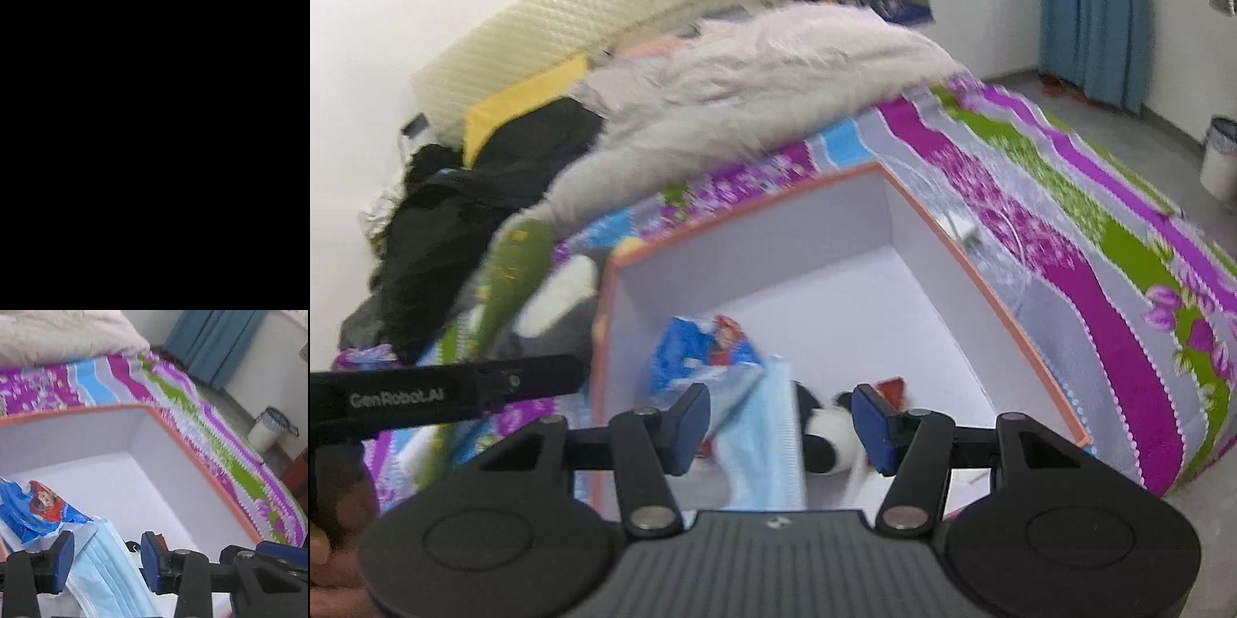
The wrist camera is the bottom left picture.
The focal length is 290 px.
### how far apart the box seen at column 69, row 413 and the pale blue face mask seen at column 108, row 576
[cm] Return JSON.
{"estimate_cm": 23.4}

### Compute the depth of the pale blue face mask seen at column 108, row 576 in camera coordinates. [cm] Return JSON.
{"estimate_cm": 32.0}

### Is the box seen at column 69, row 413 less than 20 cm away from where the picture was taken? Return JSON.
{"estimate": false}

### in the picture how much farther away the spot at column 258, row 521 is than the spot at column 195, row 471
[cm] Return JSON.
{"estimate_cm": 14.7}

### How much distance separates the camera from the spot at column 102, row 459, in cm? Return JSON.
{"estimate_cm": 52.5}

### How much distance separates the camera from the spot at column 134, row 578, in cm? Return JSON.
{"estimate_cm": 31.1}

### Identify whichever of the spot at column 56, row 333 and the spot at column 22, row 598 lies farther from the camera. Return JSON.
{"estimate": "spot at column 56, row 333"}

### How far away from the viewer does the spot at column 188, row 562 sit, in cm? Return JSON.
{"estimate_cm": 9.9}

